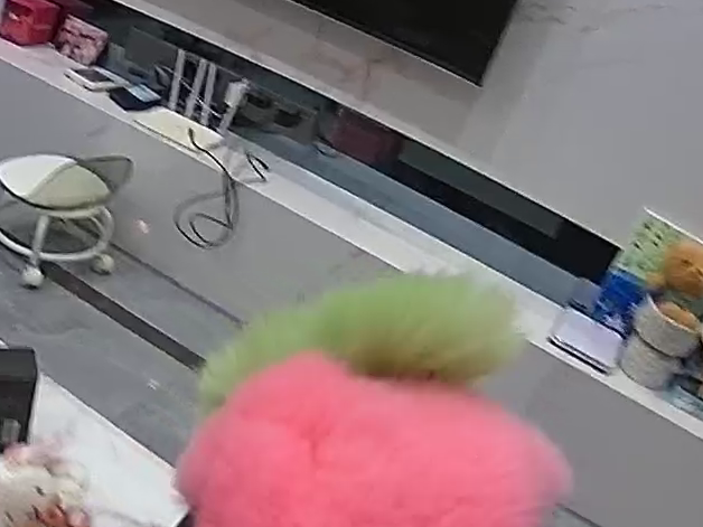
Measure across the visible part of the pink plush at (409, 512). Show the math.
Actual size ≈ 5.1 cm
Opposite edges: (187, 509), (552, 514)
Size in the image = √((552 - 187)² + (514 - 509)²) = 365 px
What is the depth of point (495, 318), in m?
0.13
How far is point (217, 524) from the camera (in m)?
0.11
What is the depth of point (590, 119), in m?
1.76
